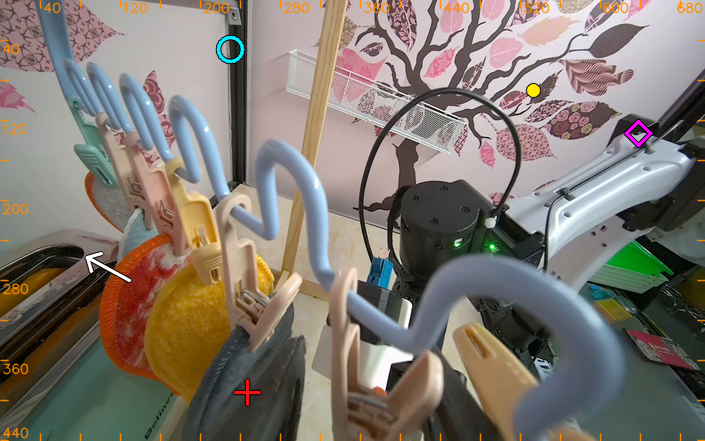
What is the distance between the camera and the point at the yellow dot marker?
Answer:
586 millimetres
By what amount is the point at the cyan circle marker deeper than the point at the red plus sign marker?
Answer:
547 millimetres
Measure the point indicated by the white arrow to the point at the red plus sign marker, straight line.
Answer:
305 millimetres
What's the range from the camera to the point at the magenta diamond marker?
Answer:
276 millimetres
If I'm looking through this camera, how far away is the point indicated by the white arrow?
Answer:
250 millimetres
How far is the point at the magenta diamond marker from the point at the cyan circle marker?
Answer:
776 millimetres
